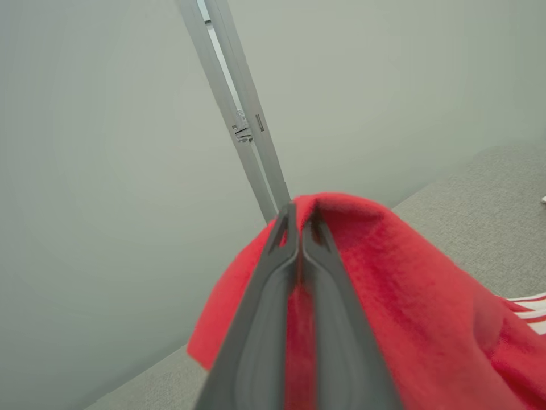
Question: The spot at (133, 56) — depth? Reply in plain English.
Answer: The estimated depth of the spot at (133, 56) from the camera is 43.2cm.

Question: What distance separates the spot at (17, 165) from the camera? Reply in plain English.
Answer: Along the camera's viewing axis, the spot at (17, 165) is 41.9cm out.

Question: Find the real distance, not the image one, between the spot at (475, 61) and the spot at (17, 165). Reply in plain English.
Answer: Going straight from the spot at (475, 61) to the spot at (17, 165) covers 102.8cm.

